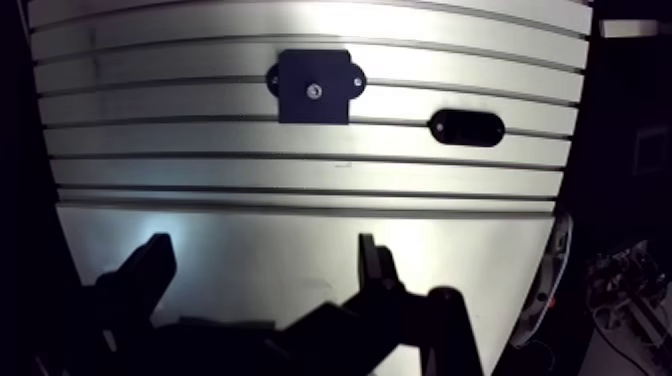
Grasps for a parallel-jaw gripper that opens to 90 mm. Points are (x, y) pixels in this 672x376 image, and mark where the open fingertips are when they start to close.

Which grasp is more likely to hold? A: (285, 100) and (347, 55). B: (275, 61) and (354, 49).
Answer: B

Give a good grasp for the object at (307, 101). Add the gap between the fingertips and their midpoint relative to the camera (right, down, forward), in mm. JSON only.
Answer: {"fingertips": [[274, 83], [356, 85]], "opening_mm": 90, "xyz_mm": [-18, -124, 405]}

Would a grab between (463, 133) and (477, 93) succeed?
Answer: No

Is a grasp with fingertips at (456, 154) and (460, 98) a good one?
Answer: Yes

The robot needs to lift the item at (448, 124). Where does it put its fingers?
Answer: [[469, 97], [471, 157]]

